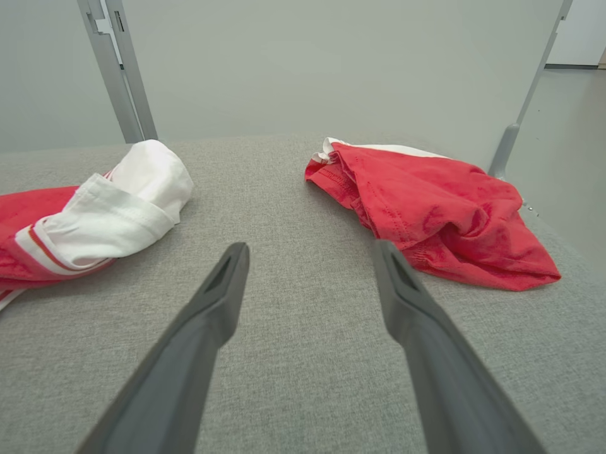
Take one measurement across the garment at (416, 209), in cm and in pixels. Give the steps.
Actual span ≈ 19.3 cm
Edges: (305, 177), (541, 245)
Span in the image = √((541 - 305)² + (245 - 177)²) = 246 px
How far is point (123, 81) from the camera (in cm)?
64.7
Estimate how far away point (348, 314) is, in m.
0.20
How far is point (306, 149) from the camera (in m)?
0.40
